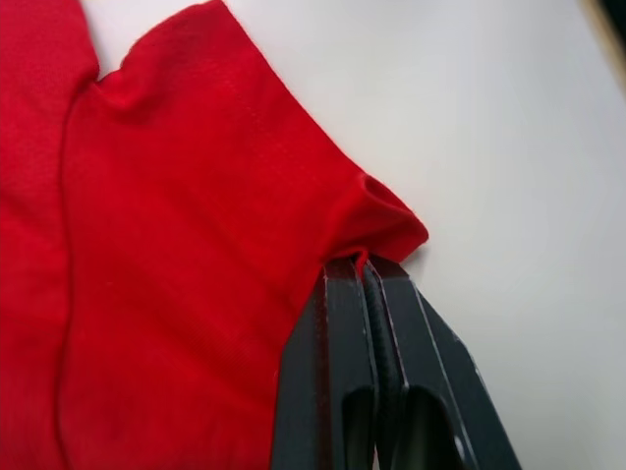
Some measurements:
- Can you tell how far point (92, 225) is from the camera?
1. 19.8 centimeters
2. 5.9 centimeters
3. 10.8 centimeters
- 3.
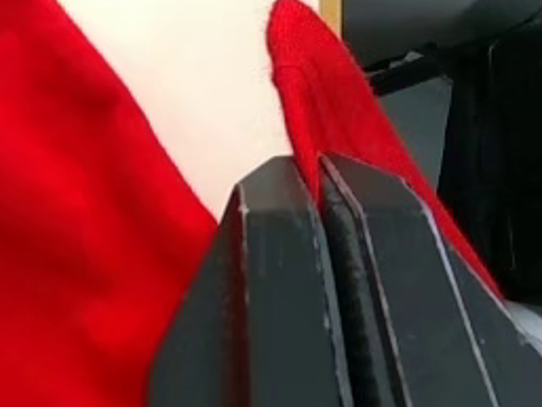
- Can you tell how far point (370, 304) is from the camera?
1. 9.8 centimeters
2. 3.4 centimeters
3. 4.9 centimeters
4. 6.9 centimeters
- 4.
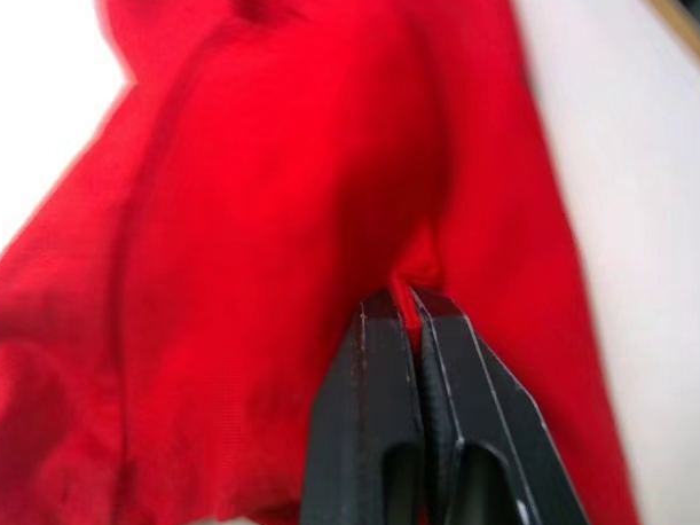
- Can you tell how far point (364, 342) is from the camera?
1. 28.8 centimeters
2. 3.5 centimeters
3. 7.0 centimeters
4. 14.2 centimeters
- 3.
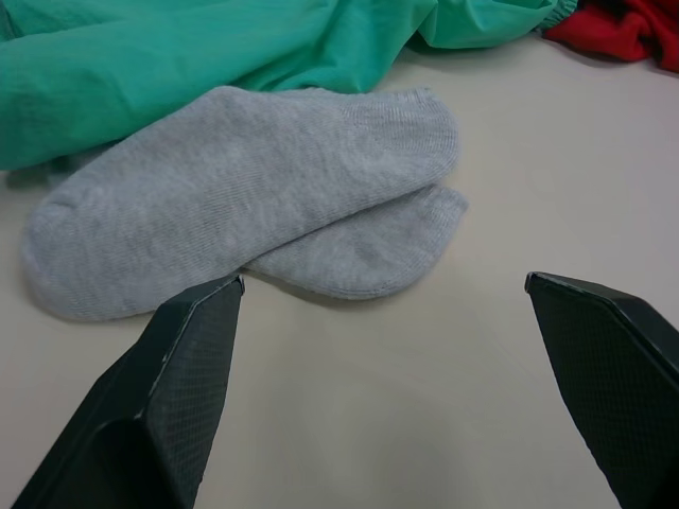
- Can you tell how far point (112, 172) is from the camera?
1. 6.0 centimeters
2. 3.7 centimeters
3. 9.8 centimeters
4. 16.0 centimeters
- 4.
